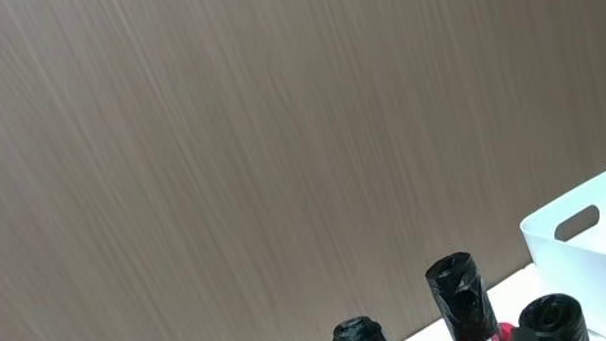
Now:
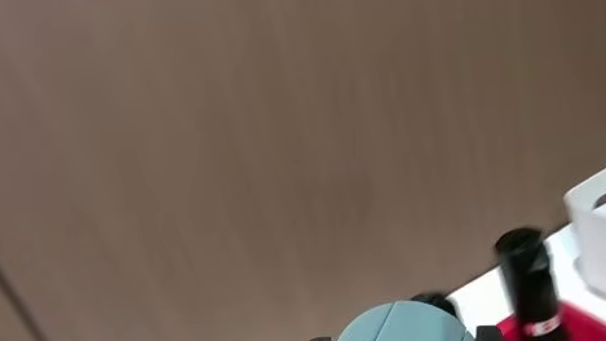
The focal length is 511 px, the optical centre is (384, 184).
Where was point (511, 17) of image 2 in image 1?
[457, 60]
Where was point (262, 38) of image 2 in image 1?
[215, 97]
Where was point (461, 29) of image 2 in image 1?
[408, 75]
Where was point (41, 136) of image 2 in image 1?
[18, 196]
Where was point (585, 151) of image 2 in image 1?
[555, 181]
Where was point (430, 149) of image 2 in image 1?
[389, 188]
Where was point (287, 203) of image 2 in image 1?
[249, 246]
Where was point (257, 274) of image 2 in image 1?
[224, 315]
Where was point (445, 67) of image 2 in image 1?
[395, 111]
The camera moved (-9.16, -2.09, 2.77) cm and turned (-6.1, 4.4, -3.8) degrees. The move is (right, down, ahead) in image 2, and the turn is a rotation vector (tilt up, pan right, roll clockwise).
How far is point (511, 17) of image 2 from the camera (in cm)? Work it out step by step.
Match in image 1: (457, 60)
Lens distortion: small
Corrected for the turn = (457, 60) rotated by (6.1, -4.4, 3.8) degrees = (429, 6)
Shift in x = 429 - 511 = -82 px
Pixels from centre = 429 - 384 = 45 px
Depth = (focal length × move right - pixels from centre × move ahead) / shift = (511 × (-9.16) - 45 × 2.77) / (-82) = (-4680.76 - 124.65) / (-82) = -4805.41 / (-82) = 58.6 cm
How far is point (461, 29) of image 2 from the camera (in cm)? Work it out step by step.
Match in image 1: (408, 75)
Lens distortion: small
Corrected for the turn = (408, 75) rotated by (6.1, -4.4, 3.8) degrees = (378, 17)
Shift in x = 378 - 461 = -83 px
Pixels from centre = 378 - 384 = -6 px
Depth = (focal length × move right - pixels from centre × move ahead) / shift = (511 × (-9.16) - (-6) × 2.77) / (-83) = (-4680.76 - (-16.62)) / (-83) = -4664.14 / (-83) = 56.2 cm
